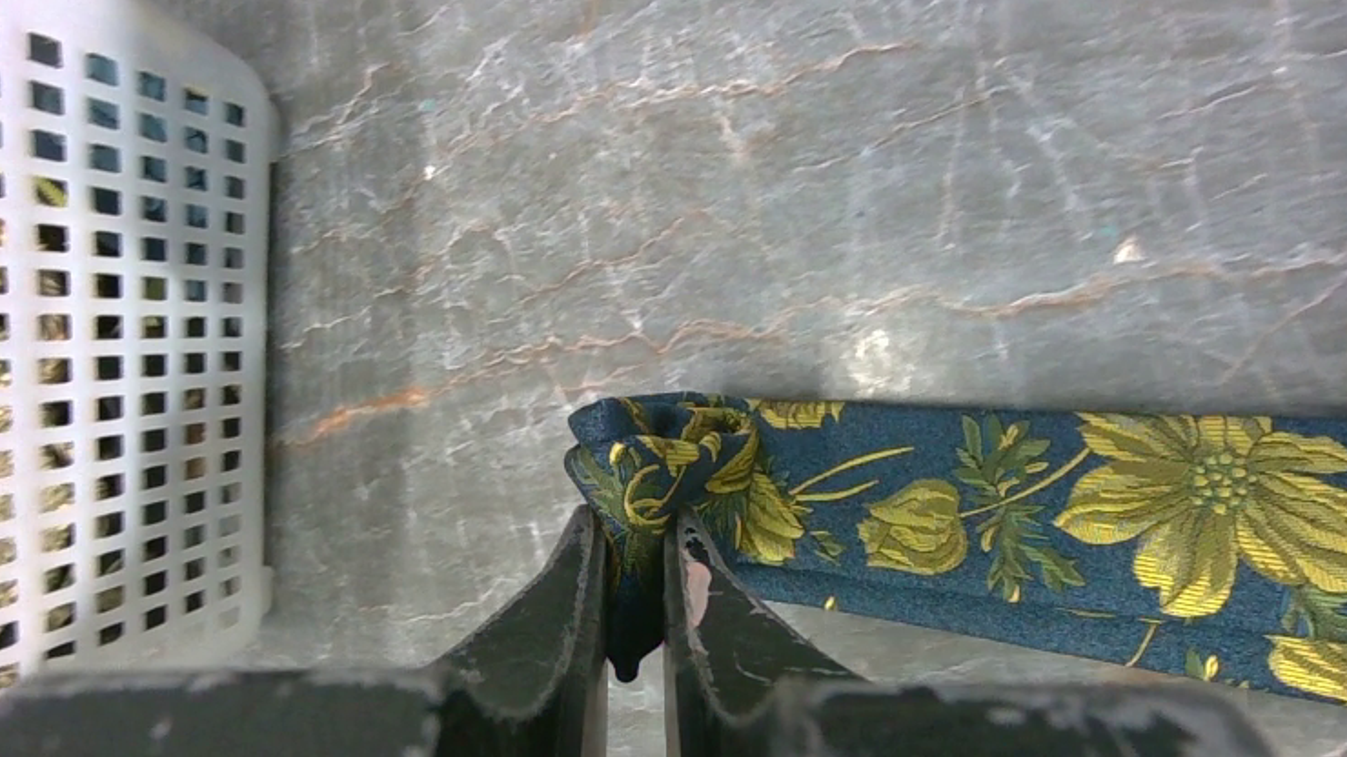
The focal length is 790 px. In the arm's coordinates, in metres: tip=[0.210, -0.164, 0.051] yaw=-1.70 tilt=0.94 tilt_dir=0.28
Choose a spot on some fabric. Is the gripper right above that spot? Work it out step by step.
Fabric: at (1153, 543)
Where the gripper would land: (724, 499)
Error right in the image ≈ 0.085 m
Error up in the image ≈ -0.001 m
Image right, in the arm's axes = (cos(yaw), sin(yaw)) = (cos(-1.70), sin(-1.70)) = (-0.129, -0.992)
Image up, in the arm's axes = (-sin(yaw), cos(yaw)) = (0.992, -0.129)
Move = error right * image right + error up * image up = 0.085 * (-0.129, -0.992) + (-0.001) * (0.992, -0.129) = (-0.012, -0.084) m
New position = tip + move = (0.210, -0.164) + (-0.012, -0.084) = (0.198, -0.248) m
Length of the move = sqrt((-0.012)^2 + (-0.084)^2) = 0.085 m
Lined up (within 0.02 m)? 0.085 >= 0.02, so no
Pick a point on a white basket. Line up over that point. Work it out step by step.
White basket: at (81, 124)
Where the gripper would land: (724, 499)
Error right in the image ≈ -0.135 m
Error up in the image ≈ 0.088 m
Image right, in the arm's axes = (cos(yaw), sin(yaw)) = (cos(-1.70), sin(-1.70)) = (-0.129, -0.992)
Image up, in the arm's axes = (-sin(yaw), cos(yaw)) = (0.992, -0.129)
Move = error right * image right + error up * image up = -0.135 * (-0.129, -0.992) + 0.088 * (0.992, -0.129) = (0.105, 0.123) m
New position = tip + move = (0.210, -0.164) + (0.105, 0.123) = (0.315, -0.041) m
Length of the move = sqrt(0.105^2 + 0.123^2) = 0.162 m
Lined up before the move (within 0.02 m)? 0.162 >= 0.02, so no
